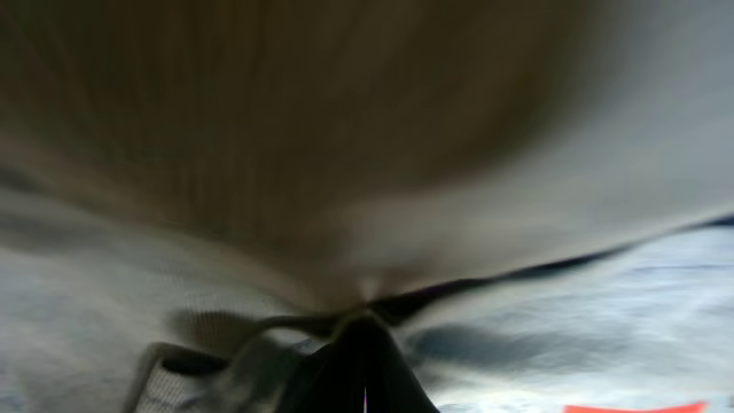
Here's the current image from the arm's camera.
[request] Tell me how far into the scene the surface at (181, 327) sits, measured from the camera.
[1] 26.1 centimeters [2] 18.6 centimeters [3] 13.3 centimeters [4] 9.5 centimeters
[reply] [4] 9.5 centimeters
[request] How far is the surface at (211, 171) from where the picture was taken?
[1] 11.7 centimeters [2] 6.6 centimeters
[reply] [2] 6.6 centimeters
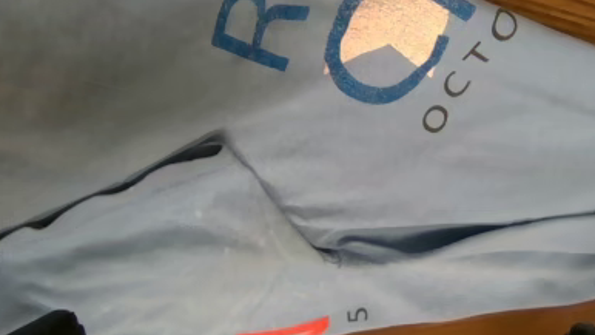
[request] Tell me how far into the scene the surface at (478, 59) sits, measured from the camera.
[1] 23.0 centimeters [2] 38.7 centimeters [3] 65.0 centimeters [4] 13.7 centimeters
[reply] [1] 23.0 centimeters
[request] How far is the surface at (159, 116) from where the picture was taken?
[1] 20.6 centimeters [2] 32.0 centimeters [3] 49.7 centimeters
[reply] [1] 20.6 centimeters
